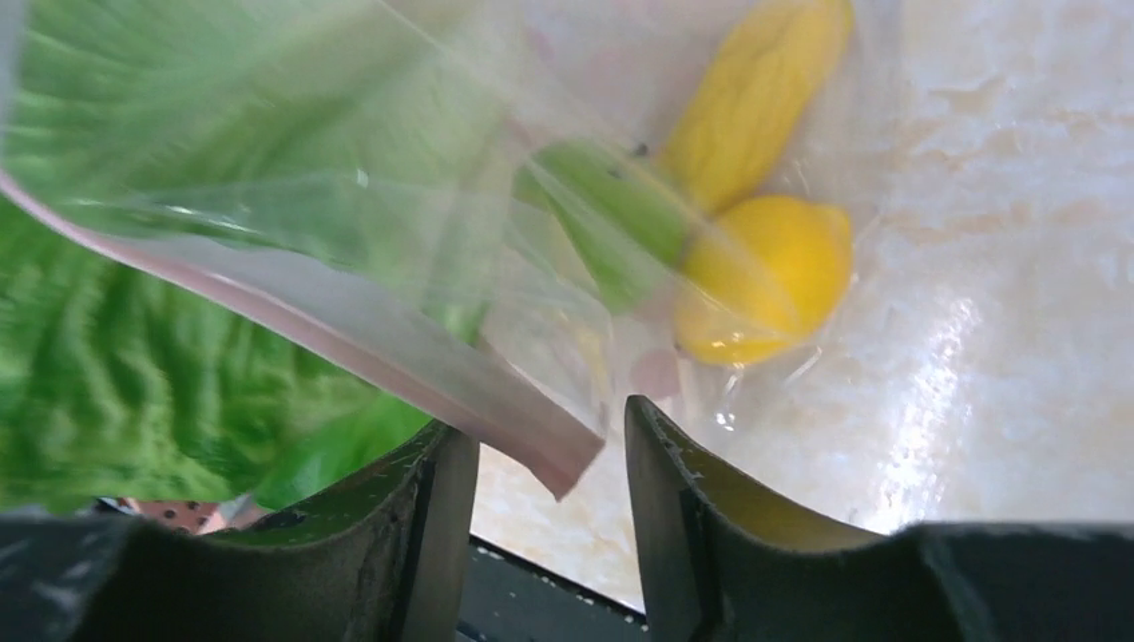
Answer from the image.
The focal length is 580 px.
Hey, how wide's the lemon at x=769, y=260? In millimetres, please. Digits only.
Answer: 75
Where along the depth axis is the lemon at x=769, y=260, counting from the camera? In millimetres, please. Digits only.
Answer: 251
